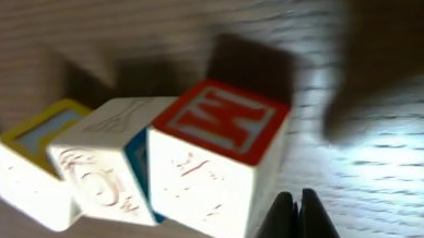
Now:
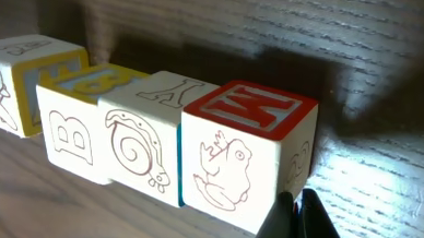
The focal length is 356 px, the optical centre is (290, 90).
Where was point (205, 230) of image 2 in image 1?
[152, 231]
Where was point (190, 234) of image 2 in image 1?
out of view
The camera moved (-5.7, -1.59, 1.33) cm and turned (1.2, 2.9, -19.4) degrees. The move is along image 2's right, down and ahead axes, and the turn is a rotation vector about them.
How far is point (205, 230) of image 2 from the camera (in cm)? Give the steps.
Match in image 1: (152, 231)
Lens distortion: small
Without the rotation = (152, 231) rotated by (-1.2, -2.9, 19.4) degrees = (88, 184)
Shift in x = 88 - 205 = -117 px
Pixels from centre = 88 - 290 = -202 px
Depth = (focal length · move right - pixels from centre · move ahead) / shift = (356 · (-5.7) - (-202) · 1.33) / (-117) = (-2029.2 - (-268.66)) / (-117) = -1760.54 / (-117) = 15.0 cm
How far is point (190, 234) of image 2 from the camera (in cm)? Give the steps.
Match in image 1: out of view, so can't triangulate
Depth ≈ 15.4 cm
